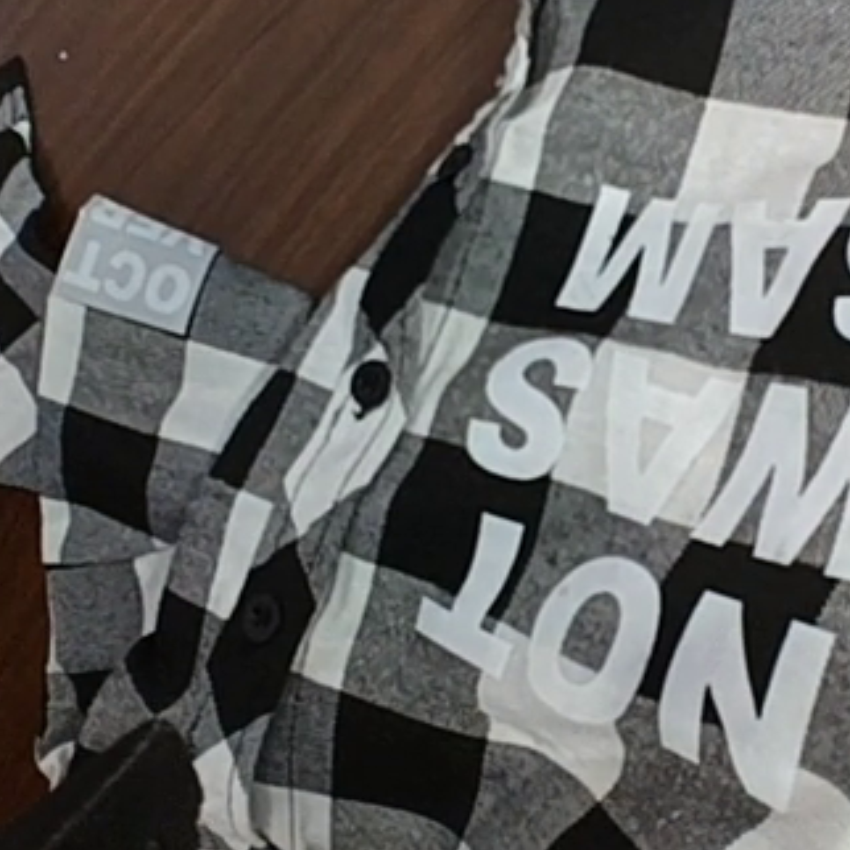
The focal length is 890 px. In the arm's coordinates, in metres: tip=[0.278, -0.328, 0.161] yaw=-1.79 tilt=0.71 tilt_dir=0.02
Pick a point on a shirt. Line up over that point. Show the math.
Shirt: at (558, 571)
Spot straight below the gripper: (639, 694)
Error right in the picture ≈ -0.020 m
Error up in the picture ≈ 0.025 m
Picture right, in the arm's axes = (cos(yaw), sin(yaw)) = (cos(-1.79), sin(-1.79)) = (-0.217, -0.976)
Picture up, in the arm's axes = (-sin(yaw), cos(yaw)) = (0.976, -0.217)
Move = error right × picture right + error up × picture up = -0.020 × (-0.217, -0.976) + 0.025 × (0.976, -0.217) = (0.029, 0.014) m
Target = tip + move = (0.278, -0.328) + (0.029, 0.014) = (0.307, -0.314) m
Length of the move = √(0.029² + 0.014²) = 0.032 m
Lined up before the move (within 0.02 m)? 0.032 ≥ 0.02, so no
